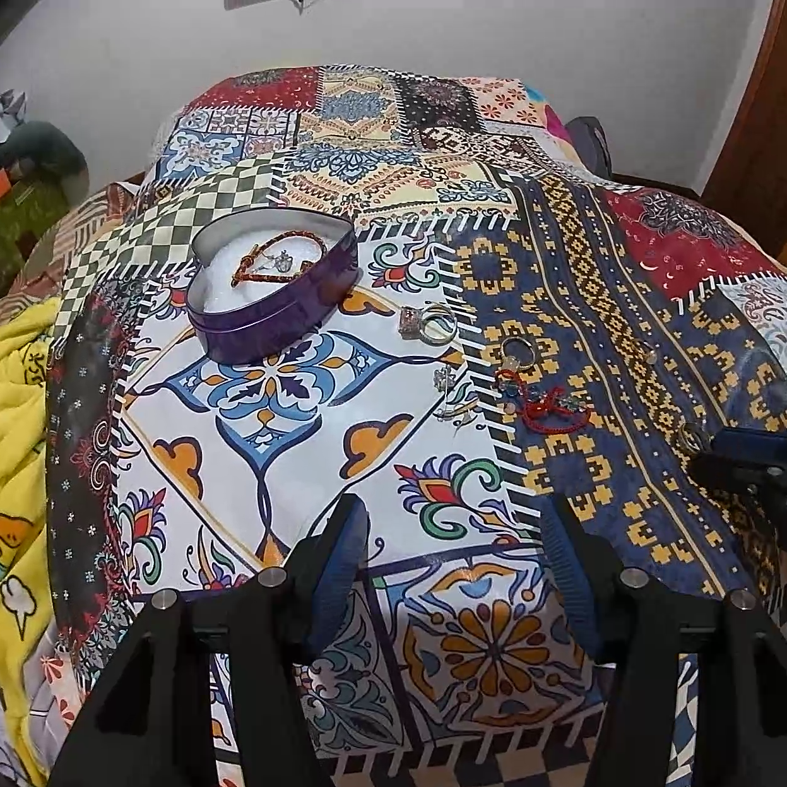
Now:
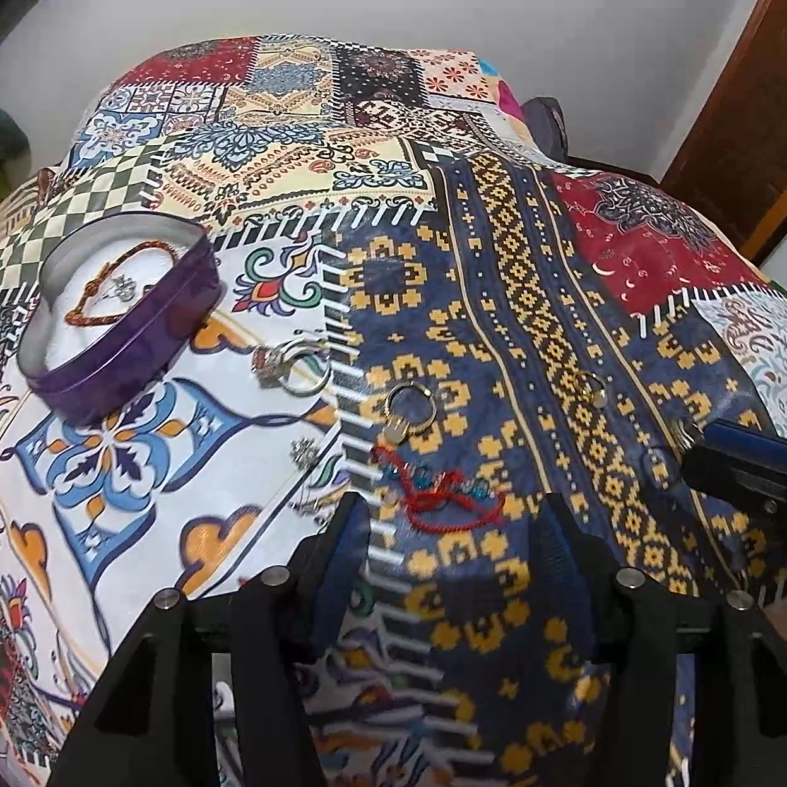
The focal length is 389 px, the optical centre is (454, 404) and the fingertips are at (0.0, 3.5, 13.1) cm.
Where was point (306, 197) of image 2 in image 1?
[420, 207]
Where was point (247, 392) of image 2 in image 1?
[393, 341]
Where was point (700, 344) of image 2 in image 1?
[725, 316]
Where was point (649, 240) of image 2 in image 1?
[683, 241]
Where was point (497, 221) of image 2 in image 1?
[565, 229]
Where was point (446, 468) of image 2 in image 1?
[547, 391]
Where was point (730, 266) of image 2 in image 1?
[752, 259]
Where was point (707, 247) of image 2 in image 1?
[733, 246]
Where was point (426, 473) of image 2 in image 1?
[534, 393]
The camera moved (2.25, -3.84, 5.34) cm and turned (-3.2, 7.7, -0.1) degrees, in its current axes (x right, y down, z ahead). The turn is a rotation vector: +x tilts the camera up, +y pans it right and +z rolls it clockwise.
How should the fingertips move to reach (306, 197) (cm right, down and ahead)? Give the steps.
In image 1: (420, 207)
Lens distortion: too large to triangulate
Depth ≈ 16.9 cm
Right of the camera ≈ -7.6 cm
Down from the camera ≈ -10.6 cm
From the fingertips = (right, down, depth) − fingertips = (-7.6, -10.6, 16.9) − (0.0, 3.5, 13.1) = (-7.6, -14.1, 3.8) cm
If I closed now, would that point be between the fingertips? no
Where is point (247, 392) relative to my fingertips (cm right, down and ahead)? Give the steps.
In image 1: (393, 341)
Lens distortion: too large to triangulate
Depth ≈ 13.3 cm
Right of the camera ≈ -7.9 cm
Down from the camera ≈ -0.4 cm
From the fingertips = (right, down, depth) − fingertips = (-7.9, -0.4, 13.3) − (0.0, 3.5, 13.1) = (-7.9, -3.9, 0.2) cm
If I closed now, would that point be between the fingertips? no
